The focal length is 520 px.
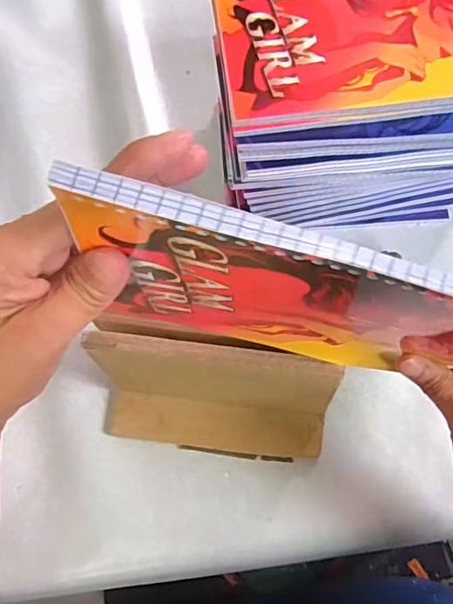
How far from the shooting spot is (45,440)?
402 millimetres

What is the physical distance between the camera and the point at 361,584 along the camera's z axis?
18.92 inches

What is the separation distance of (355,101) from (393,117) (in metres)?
0.030

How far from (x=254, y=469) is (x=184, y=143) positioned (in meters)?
0.264

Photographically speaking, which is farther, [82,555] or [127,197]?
[82,555]

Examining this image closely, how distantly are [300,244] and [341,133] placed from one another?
9.17 inches

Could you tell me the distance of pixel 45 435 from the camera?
15.88 inches

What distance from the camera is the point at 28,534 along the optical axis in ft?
1.239

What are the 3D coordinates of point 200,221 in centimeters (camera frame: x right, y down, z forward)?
(-0.7, -2.4, 16.3)

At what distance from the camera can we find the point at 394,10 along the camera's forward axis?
38.4cm

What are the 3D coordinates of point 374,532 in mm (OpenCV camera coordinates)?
(111, 173, 370)

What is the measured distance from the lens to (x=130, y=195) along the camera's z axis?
0.162 meters

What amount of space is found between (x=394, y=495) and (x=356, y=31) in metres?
0.335

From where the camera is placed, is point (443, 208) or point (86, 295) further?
point (443, 208)

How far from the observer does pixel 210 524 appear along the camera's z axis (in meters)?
0.374

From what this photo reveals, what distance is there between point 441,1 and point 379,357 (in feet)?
0.878

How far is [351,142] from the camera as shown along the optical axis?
14.73 inches

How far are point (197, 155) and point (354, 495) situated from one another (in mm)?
282

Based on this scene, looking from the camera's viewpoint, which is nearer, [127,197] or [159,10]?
[127,197]

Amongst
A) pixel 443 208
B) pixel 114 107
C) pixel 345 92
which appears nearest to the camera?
pixel 345 92

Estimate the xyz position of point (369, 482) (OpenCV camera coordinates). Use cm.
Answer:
(11.0, 13.8, 38.2)

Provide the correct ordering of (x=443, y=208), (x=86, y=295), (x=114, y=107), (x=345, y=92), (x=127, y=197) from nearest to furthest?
(x=127, y=197), (x=86, y=295), (x=345, y=92), (x=443, y=208), (x=114, y=107)

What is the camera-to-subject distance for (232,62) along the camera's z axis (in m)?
0.370
